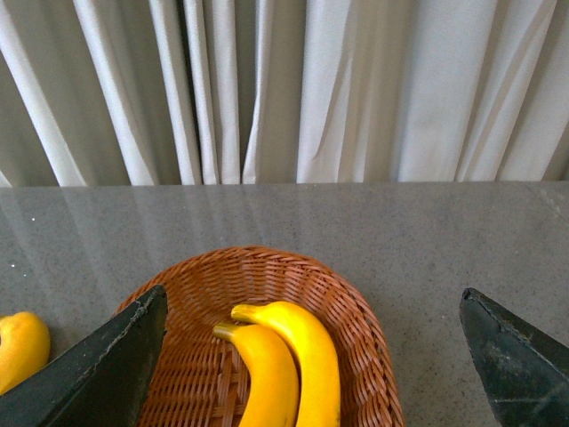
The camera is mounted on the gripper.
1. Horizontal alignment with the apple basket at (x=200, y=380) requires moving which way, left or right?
left
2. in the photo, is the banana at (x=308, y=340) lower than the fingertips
yes
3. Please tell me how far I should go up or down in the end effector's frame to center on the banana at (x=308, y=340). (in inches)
down 6.8
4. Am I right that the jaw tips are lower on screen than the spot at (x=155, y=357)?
no
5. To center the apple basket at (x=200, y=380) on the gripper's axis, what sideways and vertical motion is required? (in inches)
left 3.3 and down 8.3
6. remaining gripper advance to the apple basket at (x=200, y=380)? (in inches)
4.8
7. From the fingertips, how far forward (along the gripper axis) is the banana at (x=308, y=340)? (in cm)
13.4
